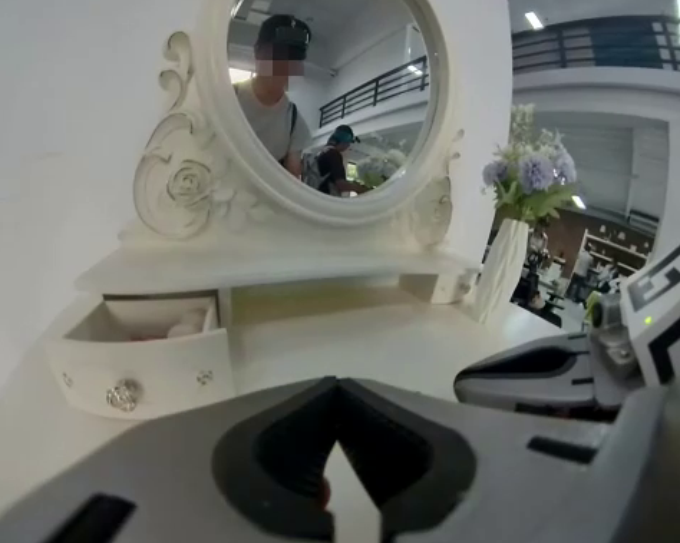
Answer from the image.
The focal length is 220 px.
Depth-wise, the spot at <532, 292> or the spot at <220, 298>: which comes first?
the spot at <220, 298>
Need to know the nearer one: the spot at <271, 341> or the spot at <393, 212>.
the spot at <271, 341>
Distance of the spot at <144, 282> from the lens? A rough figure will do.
7 in
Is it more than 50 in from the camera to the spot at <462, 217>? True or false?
false
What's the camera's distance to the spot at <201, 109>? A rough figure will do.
9 in
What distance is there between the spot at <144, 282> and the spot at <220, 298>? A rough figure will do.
4 in
